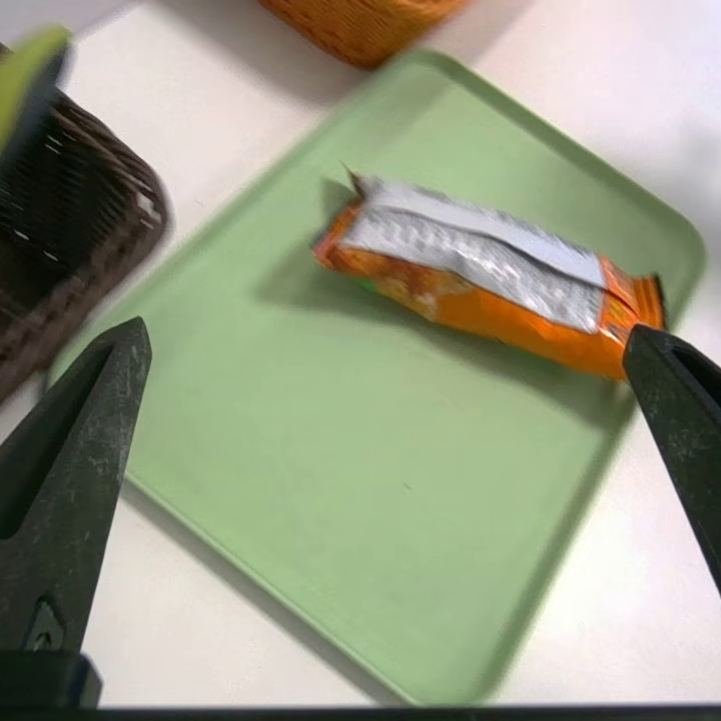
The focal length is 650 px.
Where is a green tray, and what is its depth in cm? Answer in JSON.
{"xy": [370, 449], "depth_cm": 34.8}
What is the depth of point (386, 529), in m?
0.331
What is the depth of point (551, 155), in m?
0.477
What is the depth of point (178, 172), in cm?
40.4
